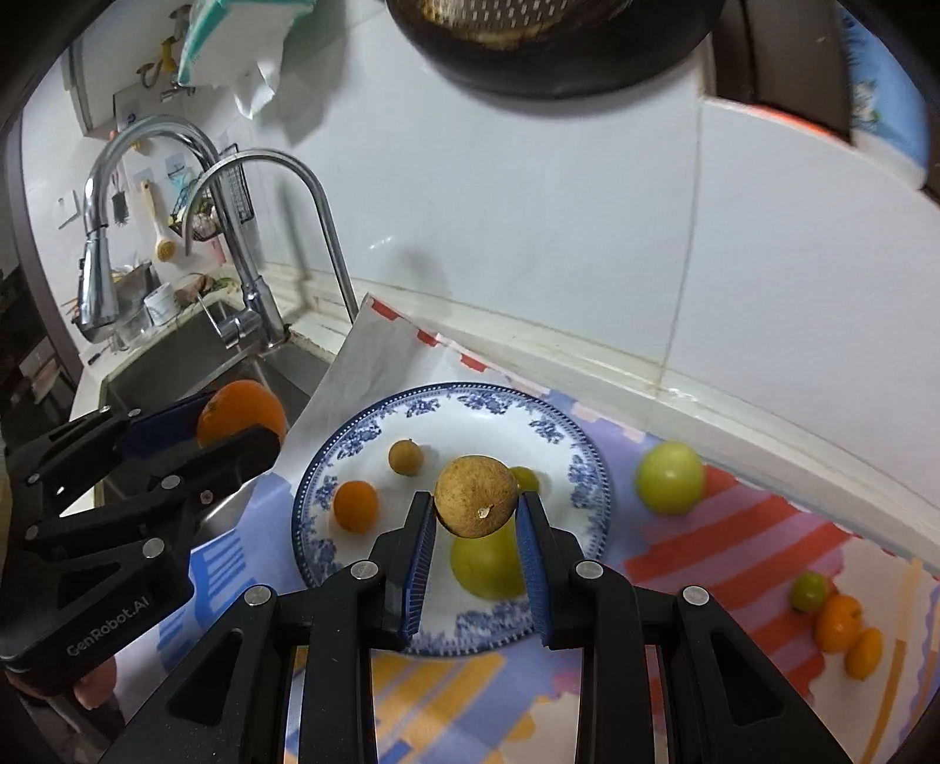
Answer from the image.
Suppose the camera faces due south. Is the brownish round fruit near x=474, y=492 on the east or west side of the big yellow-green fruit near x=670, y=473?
East.
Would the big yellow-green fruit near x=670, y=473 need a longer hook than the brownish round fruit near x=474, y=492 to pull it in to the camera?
Yes.
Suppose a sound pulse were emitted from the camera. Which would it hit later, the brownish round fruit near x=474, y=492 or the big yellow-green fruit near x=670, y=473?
The big yellow-green fruit.
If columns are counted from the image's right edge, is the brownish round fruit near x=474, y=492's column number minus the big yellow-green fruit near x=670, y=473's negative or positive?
Positive.
